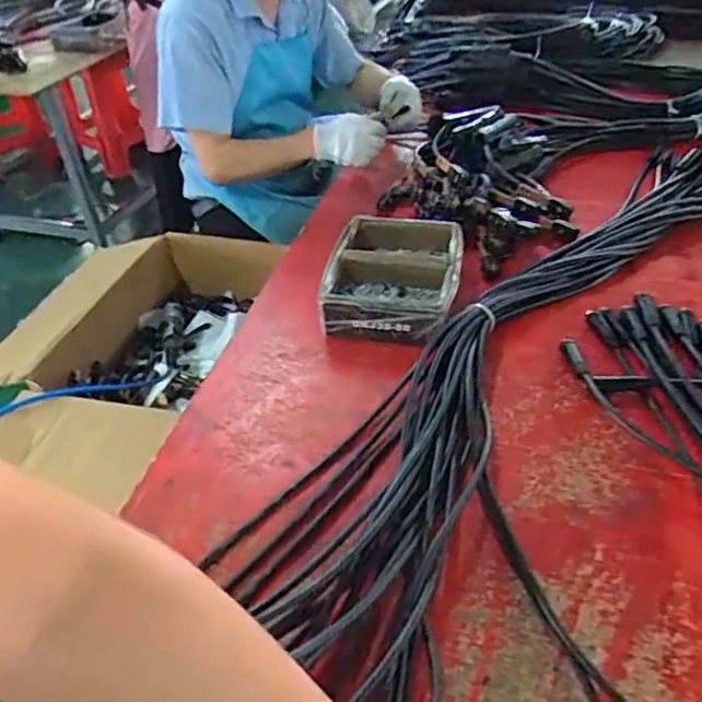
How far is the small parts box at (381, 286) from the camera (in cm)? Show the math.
Endpoints: (320, 280), (460, 280)
Actual size ≈ 21.6 cm
Size in the image = 460 - 320 = 140 px
Focal length ≈ 660 px
Depth = focal length * actual size / size in the image = 660 * 21.6 / 140 = 101.8 cm
